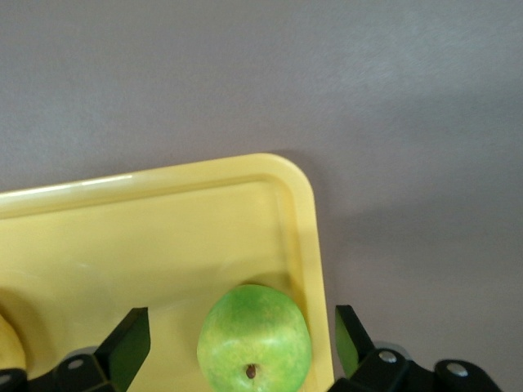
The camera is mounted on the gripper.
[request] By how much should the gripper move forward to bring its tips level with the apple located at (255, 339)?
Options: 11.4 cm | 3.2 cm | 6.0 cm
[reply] 3.2 cm
